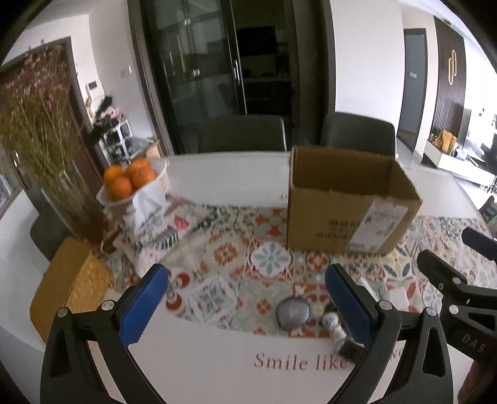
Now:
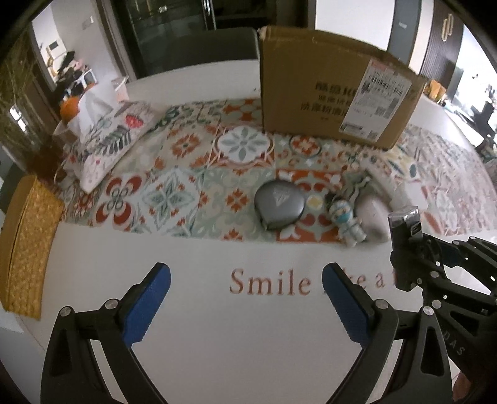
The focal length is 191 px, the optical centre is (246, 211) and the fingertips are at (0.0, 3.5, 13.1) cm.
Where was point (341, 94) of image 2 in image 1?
[348, 226]
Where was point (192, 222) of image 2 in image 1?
[231, 320]
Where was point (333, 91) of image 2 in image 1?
[342, 225]
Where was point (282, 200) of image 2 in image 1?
[294, 313]
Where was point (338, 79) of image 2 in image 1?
[346, 217]
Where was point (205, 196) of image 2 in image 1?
[241, 301]
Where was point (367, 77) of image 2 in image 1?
[369, 213]
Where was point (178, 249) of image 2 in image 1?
[220, 336]
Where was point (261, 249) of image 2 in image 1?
[277, 341]
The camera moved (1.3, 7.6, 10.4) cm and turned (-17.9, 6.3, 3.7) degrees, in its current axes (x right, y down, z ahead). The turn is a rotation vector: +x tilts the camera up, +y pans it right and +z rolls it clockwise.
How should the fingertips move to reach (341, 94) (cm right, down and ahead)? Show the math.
Same point in image 1: (348, 226)
Lens distortion: too large to triangulate
Depth ≈ 19.3 cm
Right of the camera ≈ 12.4 cm
Down from the camera ≈ -15.2 cm
From the fingertips = (right, down, depth) - fingertips = (12.4, -15.2, 19.3) - (0.0, 3.5, 13.1) = (12.4, -18.7, 6.2) cm
Is that point where the fingertips would close? no
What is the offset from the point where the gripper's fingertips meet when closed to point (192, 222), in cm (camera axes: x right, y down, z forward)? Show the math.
Same point in image 1: (231, 320)
Lens distortion: too large to triangulate
Depth ≈ 21.8 cm
Right of the camera ≈ -6.3 cm
Down from the camera ≈ 1.4 cm
From the fingertips = (right, down, depth) - fingertips = (-6.3, 1.4, 21.8) - (0.0, 3.5, 13.1) = (-6.3, -2.1, 8.7) cm
Is that point where the fingertips would close? no
